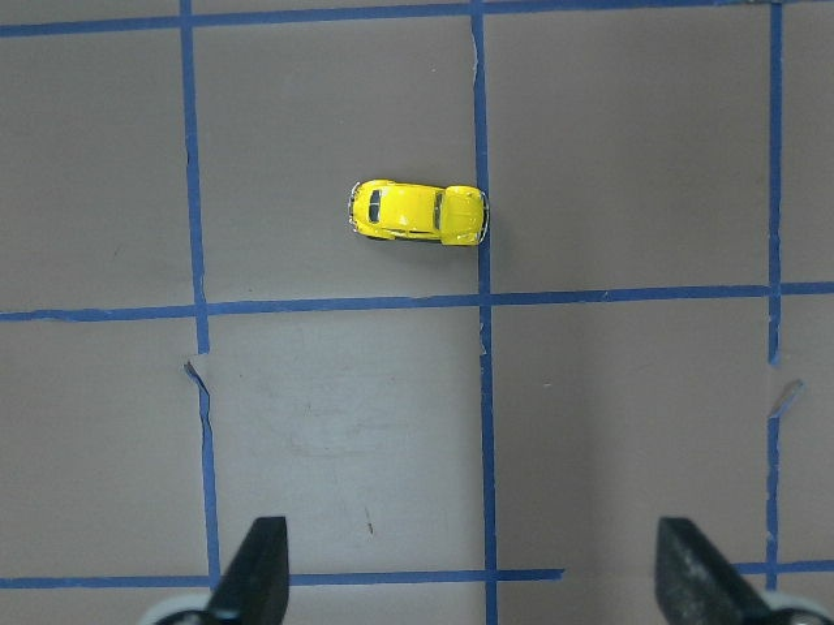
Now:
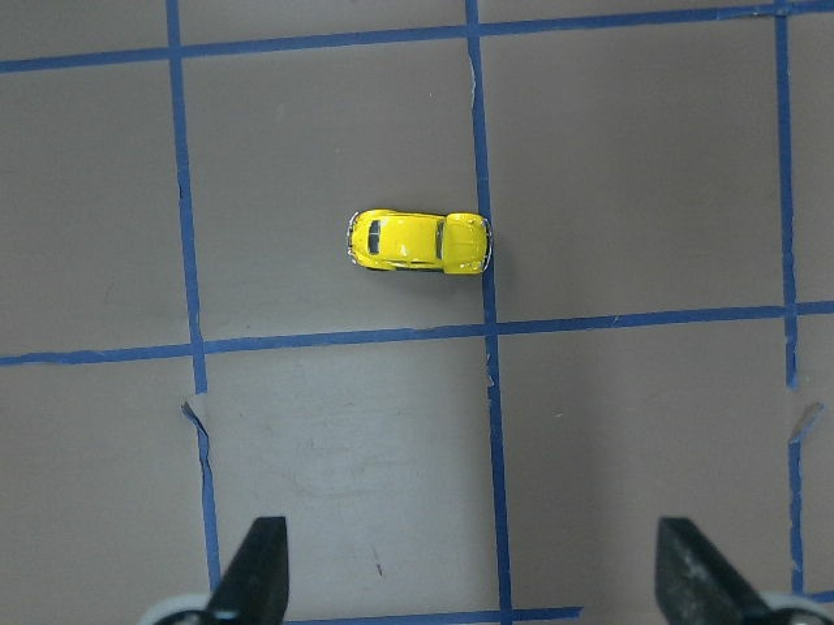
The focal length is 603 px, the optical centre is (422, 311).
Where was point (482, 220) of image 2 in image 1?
[480, 193]
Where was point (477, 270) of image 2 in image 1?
[474, 241]
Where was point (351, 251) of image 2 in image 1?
[352, 220]
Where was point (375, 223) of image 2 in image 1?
[376, 193]
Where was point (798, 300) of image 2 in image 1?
[782, 280]
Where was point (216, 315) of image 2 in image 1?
[220, 278]
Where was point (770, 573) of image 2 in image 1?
[746, 543]
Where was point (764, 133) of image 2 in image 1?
[755, 117]
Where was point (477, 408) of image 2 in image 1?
[469, 375]
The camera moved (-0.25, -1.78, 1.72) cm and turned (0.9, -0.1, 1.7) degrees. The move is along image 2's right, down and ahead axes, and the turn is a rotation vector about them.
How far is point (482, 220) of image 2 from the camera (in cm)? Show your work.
Same point in image 1: (480, 193)
Lens distortion: small
With the camera's turn undone = (480, 193) rotated by (-0.9, 0.1, -1.7) degrees = (478, 201)
Disparity in y = 201 - 220 = -19 px
Pixels from centre = 201 - 311 = -110 px
Depth = (focal length * move down - pixels from centre * move ahead) / disparity = (603 * (-1.78) - (-110) * 1.72) / (-19) = (-1073.34 - (-189.2)) / (-19) = -884.14 / (-19) = 46.5 cm
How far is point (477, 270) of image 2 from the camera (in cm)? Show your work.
Same point in image 1: (474, 241)
Lens distortion: small
With the camera's turn undone = (474, 241) rotated by (-0.9, 0.1, -1.7) degrees = (473, 249)
Disparity in y = 249 - 270 = -21 px
Pixels from centre = 249 - 311 = -62 px
Depth = (focal length * move down - pixels from centre * move ahead) / disparity = (603 * (-1.78) - (-62) * 1.72) / (-21) = (-1073.34 - (-106.64)) / (-21) = -966.7 / (-21) = 46.0 cm
